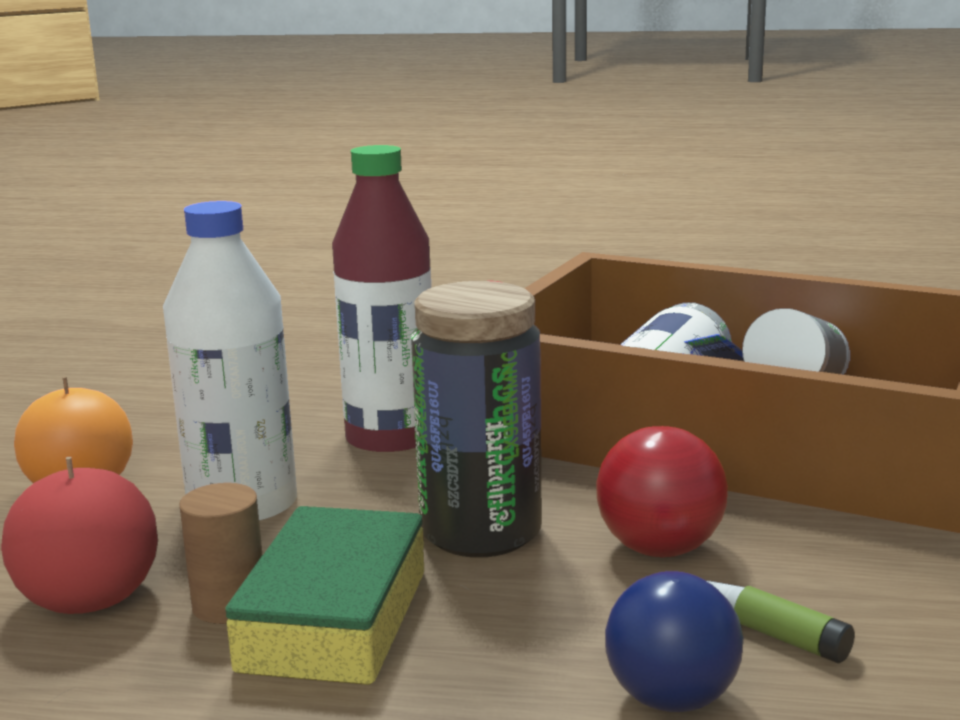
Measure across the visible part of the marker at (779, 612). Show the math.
Real size ≈ 1.8 cm
Endpoints: (771, 636), (785, 599)
Size in pixels = √((785 - 771)² + (636 - 599)²) = 40 px
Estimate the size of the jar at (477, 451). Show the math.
Real size ≈ 14.2 cm
Endpoints: (474, 281), (480, 557)
Size in pixels = √((480 - 474)² + (557 - 281)²) = 276 px
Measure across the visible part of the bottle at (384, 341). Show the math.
Real size ≈ 18.9 cm
Endpoints: (376, 145), (390, 451)
Size in pixels = √((390 - 376)² + (451 - 145)²) = 306 px
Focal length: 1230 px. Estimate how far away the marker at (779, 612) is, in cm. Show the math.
Depth = focal length · real size / size in pixels = 1230 · 1.8 / 40 = 55.4 cm
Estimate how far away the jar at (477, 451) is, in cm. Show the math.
Depth = focal length · real size / size in pixels = 1230 · 14.2 / 276 = 63.3 cm
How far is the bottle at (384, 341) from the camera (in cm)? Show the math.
Depth = focal length · real size / size in pixels = 1230 · 18.9 / 306 = 76.0 cm
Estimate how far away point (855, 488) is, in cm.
66.8
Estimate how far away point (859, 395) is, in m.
0.651
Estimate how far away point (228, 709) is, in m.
0.521
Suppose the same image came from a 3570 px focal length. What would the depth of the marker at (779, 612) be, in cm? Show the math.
Depth = focal length · real size / size in pixels = 3570 · 1.8 / 40 = 160.7 cm
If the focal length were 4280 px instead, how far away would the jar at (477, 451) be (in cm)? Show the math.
Depth = focal length · real size / size in pixels = 4280 · 14.2 / 276 = 220.2 cm
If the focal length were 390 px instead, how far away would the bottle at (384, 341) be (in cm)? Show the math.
Depth = focal length · real size / size in pixels = 390 · 18.9 / 306 = 24.1 cm
